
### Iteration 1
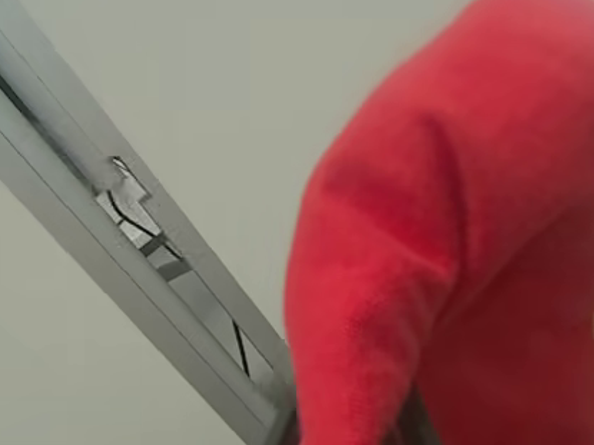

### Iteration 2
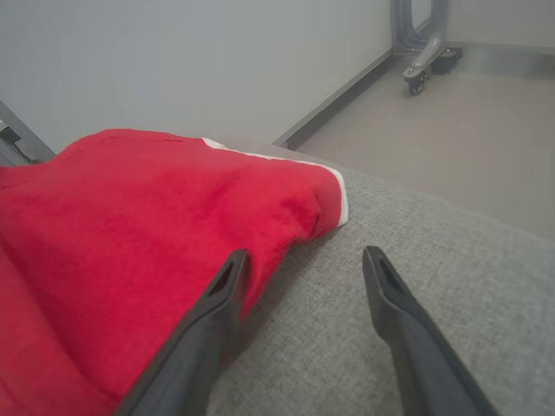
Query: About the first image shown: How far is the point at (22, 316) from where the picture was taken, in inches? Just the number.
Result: 17.6
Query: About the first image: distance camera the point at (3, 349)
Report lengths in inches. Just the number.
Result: 17.6
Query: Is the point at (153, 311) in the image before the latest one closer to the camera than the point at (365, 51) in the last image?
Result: Yes
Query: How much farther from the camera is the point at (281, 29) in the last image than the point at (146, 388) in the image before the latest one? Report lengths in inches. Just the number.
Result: 5.1
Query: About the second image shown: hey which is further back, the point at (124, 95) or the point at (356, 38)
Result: point at (356, 38)
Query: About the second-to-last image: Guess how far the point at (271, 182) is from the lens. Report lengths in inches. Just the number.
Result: 19.3
